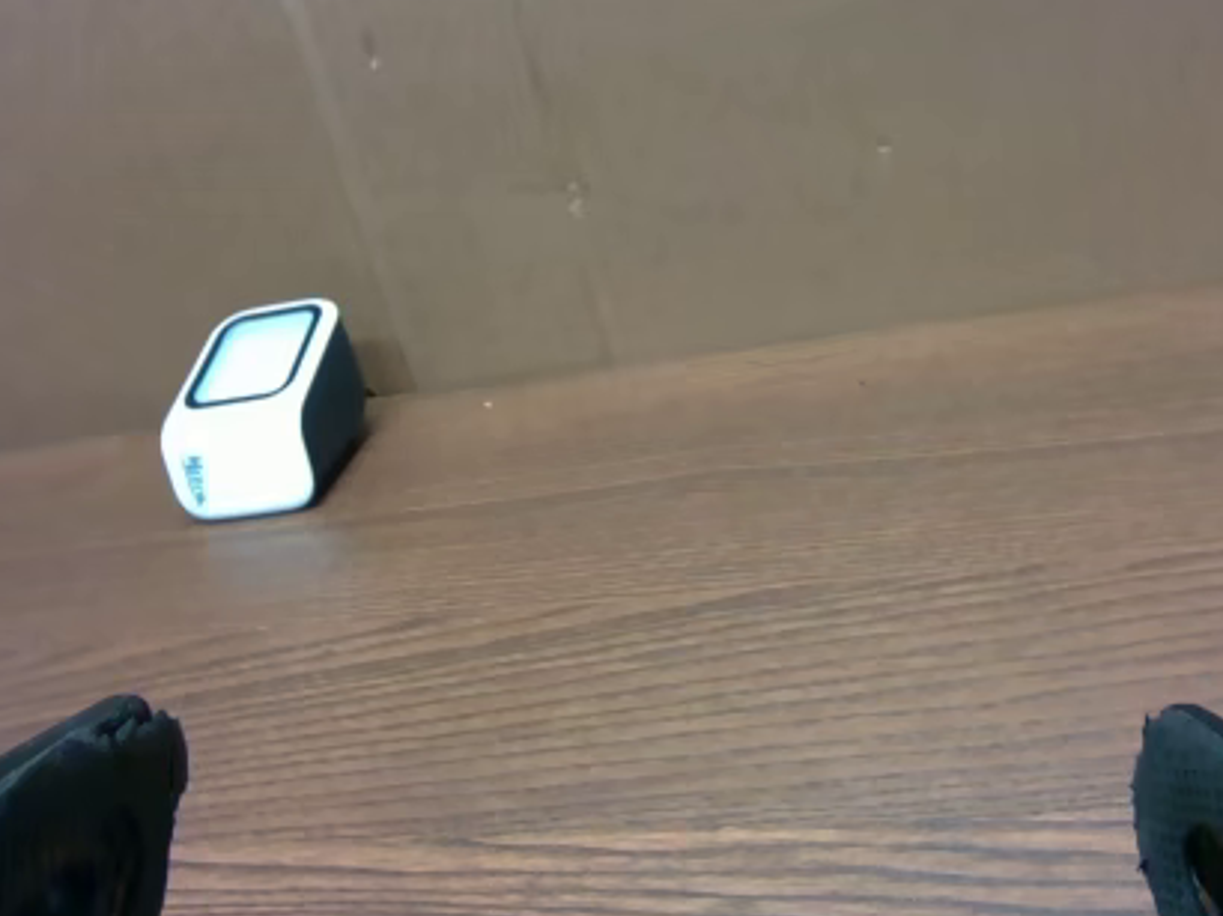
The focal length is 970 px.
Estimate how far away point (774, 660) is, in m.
0.369
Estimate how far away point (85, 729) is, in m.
0.083
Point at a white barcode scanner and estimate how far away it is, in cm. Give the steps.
Location: (263, 428)
Endpoints: (164, 424), (362, 395)
Apparent size = √((362 - 164)² + (424 - 395)²) = 200 px
Actual size ≈ 11.5 cm
Distance = focal length · actual size / apparent size = 970 · 11.5 / 200 = 55.8 cm
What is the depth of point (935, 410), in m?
0.513
